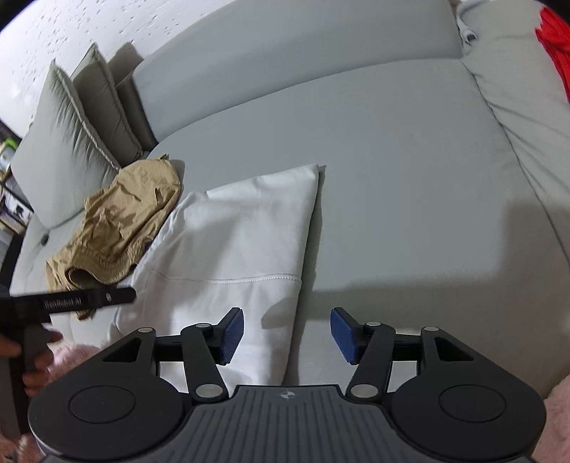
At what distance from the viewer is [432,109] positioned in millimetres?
270

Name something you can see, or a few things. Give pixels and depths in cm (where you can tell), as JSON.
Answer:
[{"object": "grey sofa", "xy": [410, 160], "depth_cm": 23.6}, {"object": "cushions", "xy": [68, 142]}]

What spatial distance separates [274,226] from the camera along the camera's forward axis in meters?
0.239

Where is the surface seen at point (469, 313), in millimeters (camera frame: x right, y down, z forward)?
(111, 39, 130)

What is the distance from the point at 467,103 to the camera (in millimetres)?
254

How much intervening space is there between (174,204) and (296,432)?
0.414 meters

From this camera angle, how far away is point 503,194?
0.525 feet

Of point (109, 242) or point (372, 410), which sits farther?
point (109, 242)

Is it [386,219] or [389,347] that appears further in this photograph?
[386,219]

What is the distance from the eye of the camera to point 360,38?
1.272ft

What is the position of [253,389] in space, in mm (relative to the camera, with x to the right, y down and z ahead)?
(-8, 33, 56)

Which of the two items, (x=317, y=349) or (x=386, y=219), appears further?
(x=386, y=219)

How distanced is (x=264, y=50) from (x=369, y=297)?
1.860 feet

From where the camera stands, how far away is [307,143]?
328 millimetres

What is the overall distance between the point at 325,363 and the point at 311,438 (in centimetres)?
12.1

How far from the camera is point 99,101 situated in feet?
1.791

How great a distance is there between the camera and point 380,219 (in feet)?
0.682

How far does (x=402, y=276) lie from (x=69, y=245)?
52.1cm
